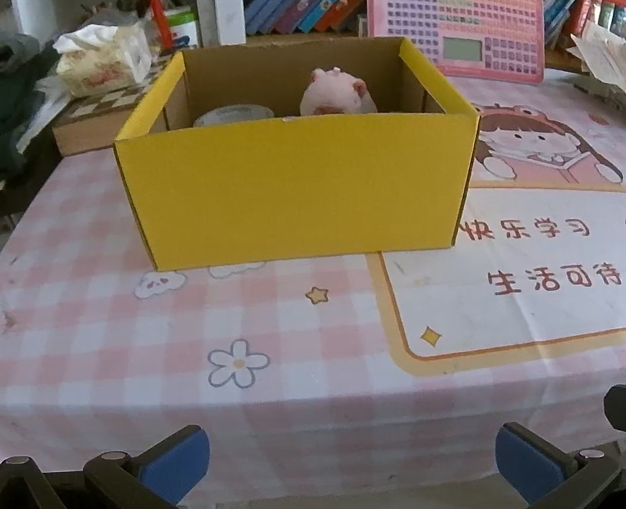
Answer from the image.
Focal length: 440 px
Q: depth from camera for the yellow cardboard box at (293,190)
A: 12 inches
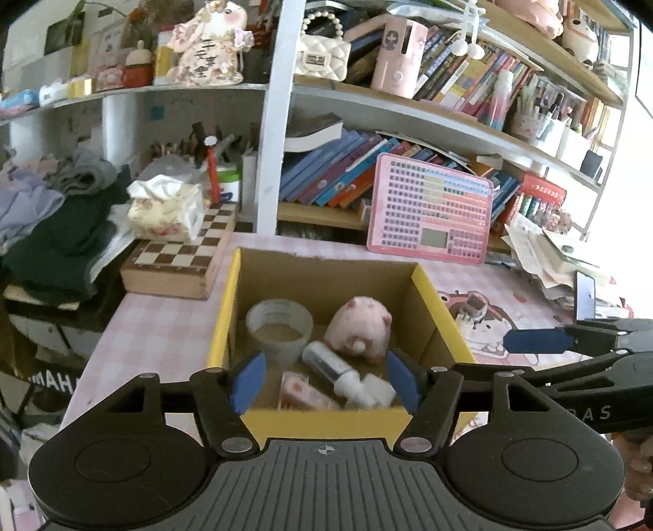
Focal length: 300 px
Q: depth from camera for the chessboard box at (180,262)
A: 17 inches
